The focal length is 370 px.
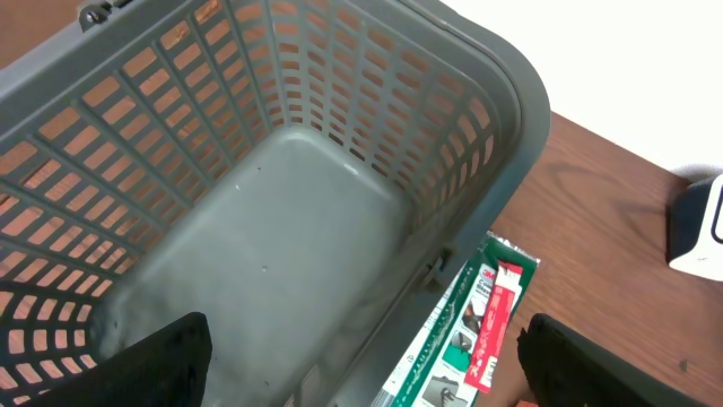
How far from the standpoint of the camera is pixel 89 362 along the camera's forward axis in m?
0.384

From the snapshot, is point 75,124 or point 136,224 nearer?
point 75,124

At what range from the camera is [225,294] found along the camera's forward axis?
0.430 meters

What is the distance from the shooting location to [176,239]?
1.450ft

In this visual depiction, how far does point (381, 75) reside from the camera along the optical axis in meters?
0.330

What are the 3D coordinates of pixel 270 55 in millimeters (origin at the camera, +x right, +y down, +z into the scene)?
(-98, -156, 383)

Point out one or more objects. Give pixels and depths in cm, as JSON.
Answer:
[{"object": "green packet", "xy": [452, 338], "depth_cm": 43.3}, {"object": "grey basket", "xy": [498, 102], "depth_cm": 25.4}]

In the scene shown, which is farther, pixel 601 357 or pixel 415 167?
pixel 415 167

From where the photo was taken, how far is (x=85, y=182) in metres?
0.292

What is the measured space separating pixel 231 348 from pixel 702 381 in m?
0.573

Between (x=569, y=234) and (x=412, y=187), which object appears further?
(x=569, y=234)

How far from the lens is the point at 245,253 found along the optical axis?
17.62 inches

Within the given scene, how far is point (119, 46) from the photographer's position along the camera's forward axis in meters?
0.250

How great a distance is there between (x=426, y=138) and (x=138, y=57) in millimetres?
254

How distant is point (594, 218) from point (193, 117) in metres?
0.532

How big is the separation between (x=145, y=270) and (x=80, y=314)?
7.3 cm

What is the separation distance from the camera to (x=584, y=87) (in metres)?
0.524

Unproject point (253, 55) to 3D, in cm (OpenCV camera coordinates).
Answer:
(-11.3, -15.2, 37.4)
